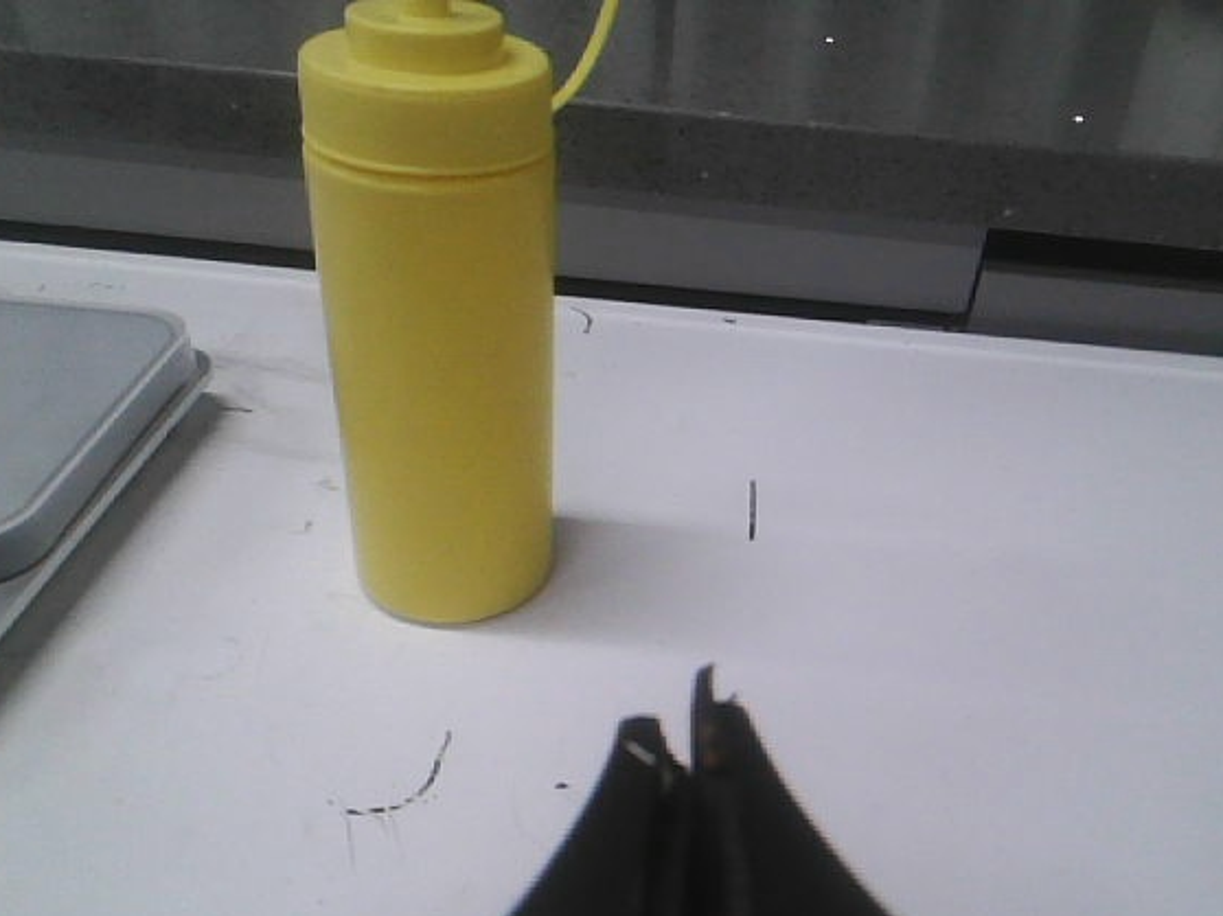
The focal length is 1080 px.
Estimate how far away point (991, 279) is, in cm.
51.9
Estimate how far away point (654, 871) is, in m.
0.082
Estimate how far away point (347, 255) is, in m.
0.265
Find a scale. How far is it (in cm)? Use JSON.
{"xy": [82, 388], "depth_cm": 36.5}
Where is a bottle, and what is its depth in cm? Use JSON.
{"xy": [426, 104], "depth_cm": 24.2}
